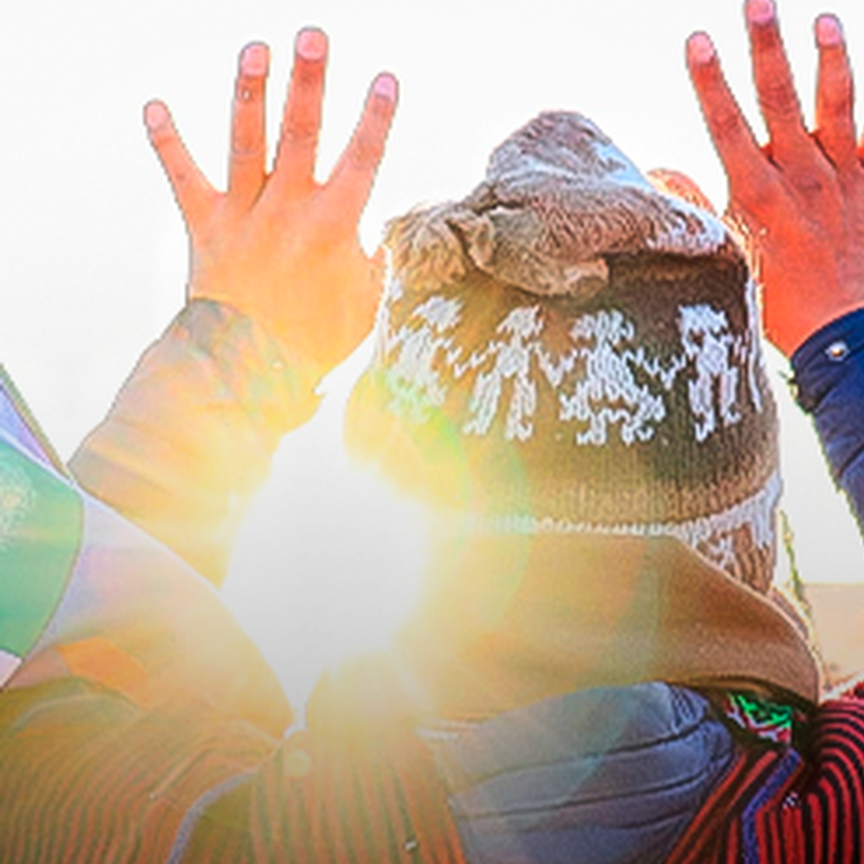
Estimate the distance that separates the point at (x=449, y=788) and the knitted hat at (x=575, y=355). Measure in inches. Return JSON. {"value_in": 9.2}
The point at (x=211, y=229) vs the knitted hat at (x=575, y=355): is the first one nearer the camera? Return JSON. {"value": false}
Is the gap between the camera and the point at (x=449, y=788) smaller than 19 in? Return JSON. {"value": false}
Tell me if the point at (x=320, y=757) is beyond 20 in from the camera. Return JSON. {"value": true}
